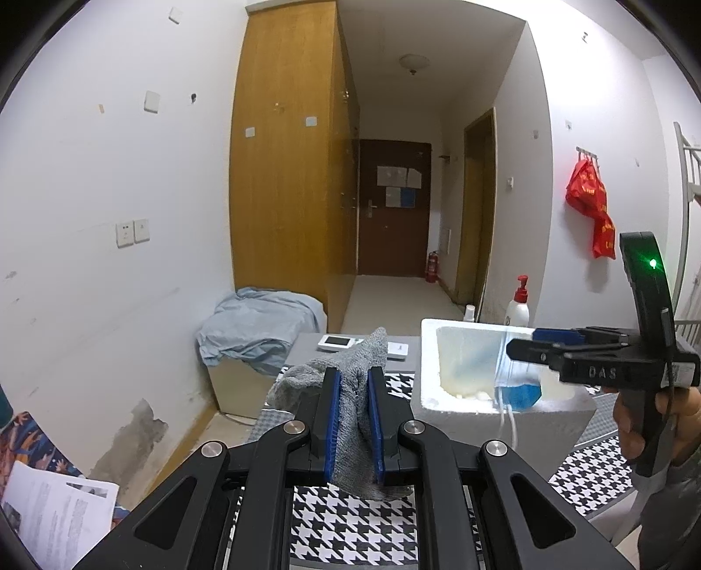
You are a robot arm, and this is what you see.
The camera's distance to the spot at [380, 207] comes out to 372 cm.
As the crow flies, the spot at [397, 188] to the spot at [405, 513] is 392 cm.
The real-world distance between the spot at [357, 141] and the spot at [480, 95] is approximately 185 cm.
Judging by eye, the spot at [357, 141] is 320 cm from the camera.
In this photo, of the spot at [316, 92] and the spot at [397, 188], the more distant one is the spot at [397, 188].
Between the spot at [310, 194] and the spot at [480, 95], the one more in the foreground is the spot at [310, 194].
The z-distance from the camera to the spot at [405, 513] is 23 cm.
